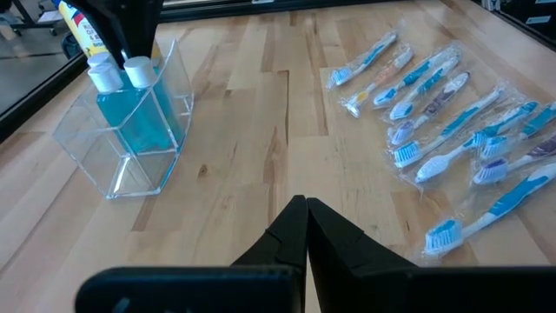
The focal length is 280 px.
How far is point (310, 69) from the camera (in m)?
0.412
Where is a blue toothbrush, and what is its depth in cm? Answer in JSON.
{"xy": [445, 237], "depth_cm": 19.1}
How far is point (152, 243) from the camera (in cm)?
22.4
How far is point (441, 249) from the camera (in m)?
0.189
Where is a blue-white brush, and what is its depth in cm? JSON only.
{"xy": [410, 153], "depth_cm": 25.4}
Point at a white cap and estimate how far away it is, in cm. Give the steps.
Location: (137, 65)
Endpoints: (134, 57), (146, 87)
Size in pixels = sqrt((146 - 134)^2 + (87 - 57)^2) = 32 px
Real size ≈ 2.9 cm
Depth = focal length * real size / size in pixels = 280 * 2.9 / 32 = 25.4 cm
